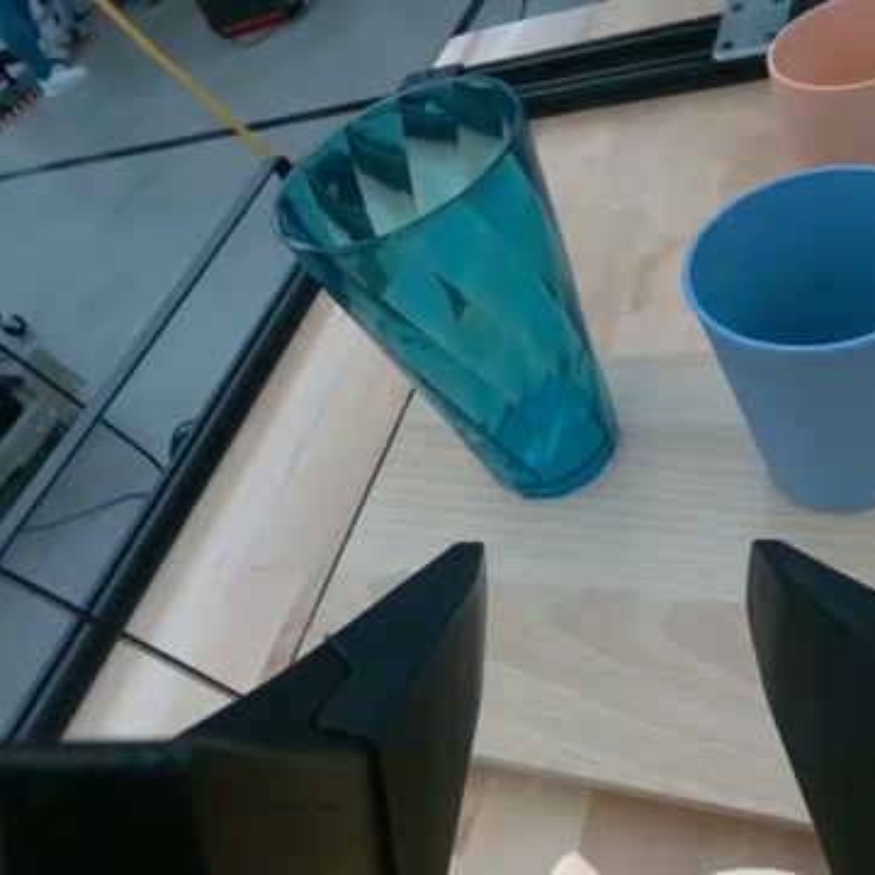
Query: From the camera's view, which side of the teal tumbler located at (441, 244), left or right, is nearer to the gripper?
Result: Right.
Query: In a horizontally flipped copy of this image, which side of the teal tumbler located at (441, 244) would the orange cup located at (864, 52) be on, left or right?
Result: Left.
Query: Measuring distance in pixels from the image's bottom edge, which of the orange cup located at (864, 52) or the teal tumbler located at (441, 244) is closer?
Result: The teal tumbler.
